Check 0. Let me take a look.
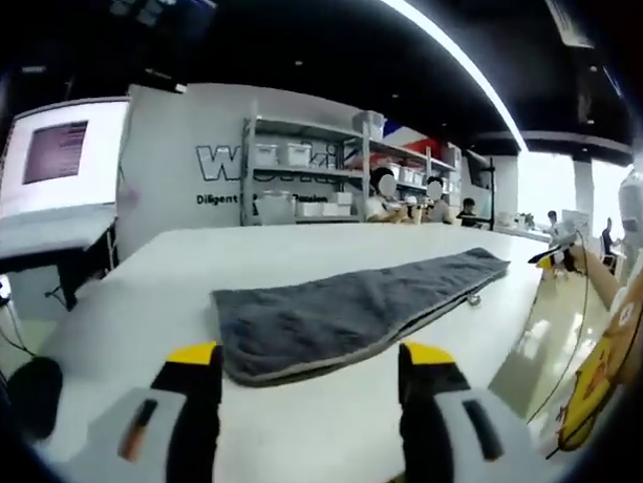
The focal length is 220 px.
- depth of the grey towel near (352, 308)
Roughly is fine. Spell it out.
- two hundred sixty-seven millimetres
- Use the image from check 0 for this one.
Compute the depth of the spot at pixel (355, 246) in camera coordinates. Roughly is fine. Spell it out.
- seven hundred fifteen millimetres
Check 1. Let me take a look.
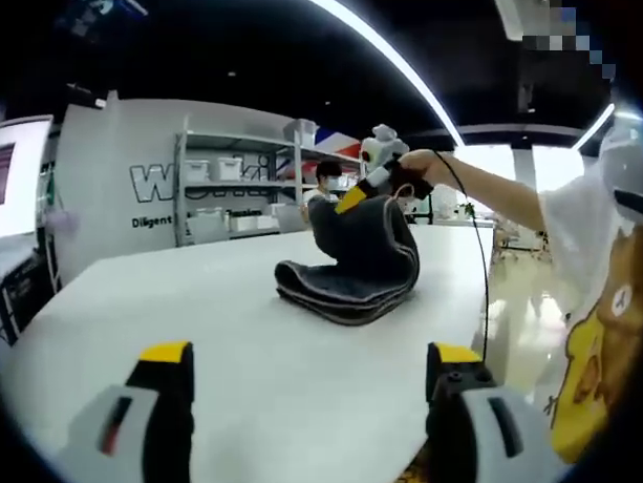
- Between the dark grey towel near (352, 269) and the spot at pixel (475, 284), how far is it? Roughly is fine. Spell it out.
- two hundred fifty millimetres
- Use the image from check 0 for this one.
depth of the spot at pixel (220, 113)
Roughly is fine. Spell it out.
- two thousand two hundred seventy millimetres
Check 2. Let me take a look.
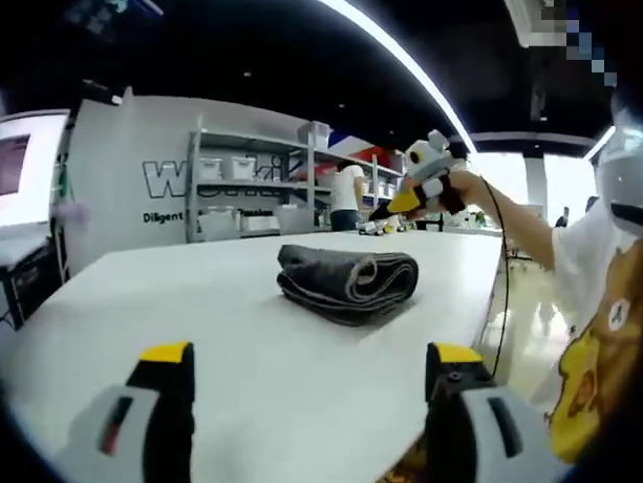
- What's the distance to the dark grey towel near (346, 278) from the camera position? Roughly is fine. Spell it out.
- two hundred fifty-two millimetres
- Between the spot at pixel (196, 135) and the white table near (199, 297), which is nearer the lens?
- the white table near (199, 297)
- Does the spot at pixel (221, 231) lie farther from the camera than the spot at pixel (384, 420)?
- yes
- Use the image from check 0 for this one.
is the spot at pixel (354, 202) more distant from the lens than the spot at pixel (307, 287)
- yes
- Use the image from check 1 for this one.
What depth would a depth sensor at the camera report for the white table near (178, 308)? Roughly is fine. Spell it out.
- two hundred eighty-eight millimetres
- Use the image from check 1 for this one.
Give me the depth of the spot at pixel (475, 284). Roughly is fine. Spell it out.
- three hundred forty-two millimetres
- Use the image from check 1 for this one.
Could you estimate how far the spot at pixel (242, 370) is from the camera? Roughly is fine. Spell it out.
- one hundred sixty-eight millimetres
